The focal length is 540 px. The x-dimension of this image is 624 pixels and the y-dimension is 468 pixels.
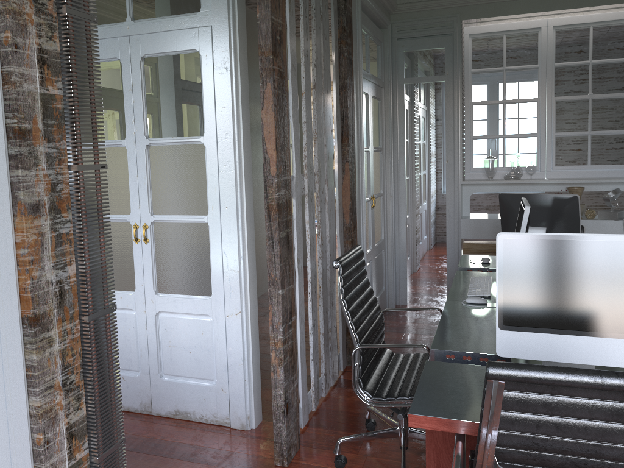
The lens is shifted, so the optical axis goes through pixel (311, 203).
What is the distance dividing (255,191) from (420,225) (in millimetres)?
2830

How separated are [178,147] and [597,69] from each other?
3.92 m

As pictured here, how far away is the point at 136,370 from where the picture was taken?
10.5 ft

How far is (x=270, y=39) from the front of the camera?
7.92ft

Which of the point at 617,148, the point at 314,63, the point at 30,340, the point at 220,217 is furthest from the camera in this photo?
the point at 617,148

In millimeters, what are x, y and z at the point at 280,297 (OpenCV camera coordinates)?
(-147, 439, 2524)

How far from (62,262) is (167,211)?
65.3 inches

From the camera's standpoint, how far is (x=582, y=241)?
1754 millimetres

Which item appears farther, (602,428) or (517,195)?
(517,195)

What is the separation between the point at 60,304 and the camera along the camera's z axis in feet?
4.49

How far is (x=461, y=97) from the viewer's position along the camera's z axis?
16.2 feet

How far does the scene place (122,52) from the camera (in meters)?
3.00

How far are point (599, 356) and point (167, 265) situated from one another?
220 cm

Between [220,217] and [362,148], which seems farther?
[362,148]

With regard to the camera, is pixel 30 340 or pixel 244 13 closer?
pixel 30 340

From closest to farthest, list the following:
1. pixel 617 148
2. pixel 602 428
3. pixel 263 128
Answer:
pixel 602 428
pixel 263 128
pixel 617 148

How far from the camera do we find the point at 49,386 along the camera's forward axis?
1.34 m

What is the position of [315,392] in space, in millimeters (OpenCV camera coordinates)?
(23, 1101, 3145)

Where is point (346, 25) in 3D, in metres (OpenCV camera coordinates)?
(0.23, -1.19, 3.60)

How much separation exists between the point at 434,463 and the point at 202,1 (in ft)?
7.87

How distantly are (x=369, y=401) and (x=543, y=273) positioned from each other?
1.01 meters

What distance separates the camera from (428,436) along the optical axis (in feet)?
6.46

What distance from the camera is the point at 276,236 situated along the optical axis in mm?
2500
